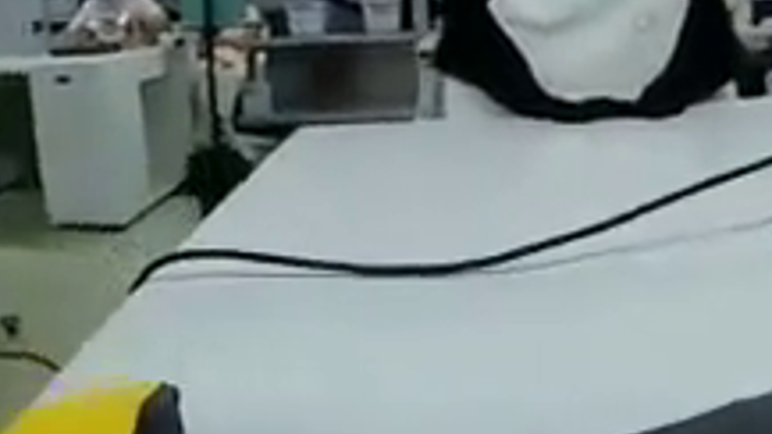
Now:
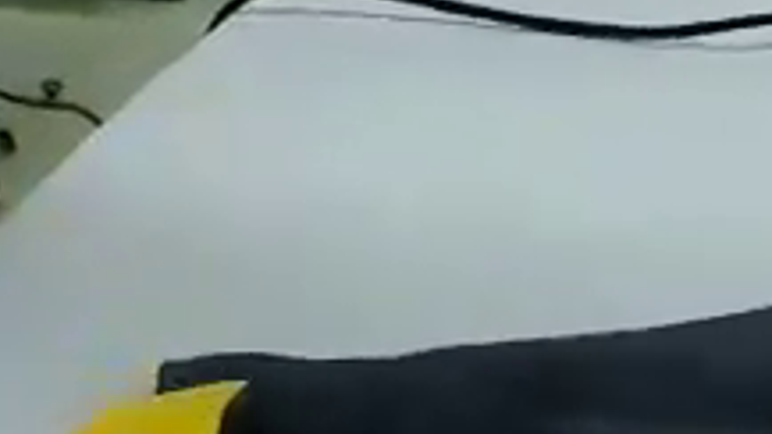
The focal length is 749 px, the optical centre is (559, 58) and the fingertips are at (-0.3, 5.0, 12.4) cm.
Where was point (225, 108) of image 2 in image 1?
[149, 363]
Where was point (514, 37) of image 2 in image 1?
[369, 284]
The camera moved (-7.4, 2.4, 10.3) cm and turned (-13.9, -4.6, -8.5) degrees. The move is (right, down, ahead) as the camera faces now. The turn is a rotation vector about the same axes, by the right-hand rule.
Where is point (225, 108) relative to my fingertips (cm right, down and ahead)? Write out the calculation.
Match in image 1: (149, 363)
Lens distortion: too large to triangulate
Estimated depth ≈ 24.9 cm
Right of the camera ≈ -11.9 cm
Down from the camera ≈ 1.8 cm
Offset = (right, down, depth) − fingertips = (-11.9, 1.8, 24.9) − (-0.3, 5.0, 12.4) = (-11.6, -3.2, 12.5) cm
Would closing now pinch that exact spot? no
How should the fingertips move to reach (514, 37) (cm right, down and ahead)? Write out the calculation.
Match in image 1: (369, 284)
Lens distortion: too large to triangulate
Estimated depth ≈ 35.6 cm
Right of the camera = (x − centre x) × depth ÷ focal length = (514 − 559) × 35.6 ÷ 749 = -2.1 cm
Down from the camera = (y − centre y) × depth ÷ focal length = (37 − 58) × 35.6 ÷ 749 = -1.0 cm
Offset = (right, down, depth) − fingertips = (-2.1, -1.0, 35.6) − (-0.3, 5.0, 12.4) = (-1.8, -6.0, 23.2) cm
Would closing now pinch that exact spot? no
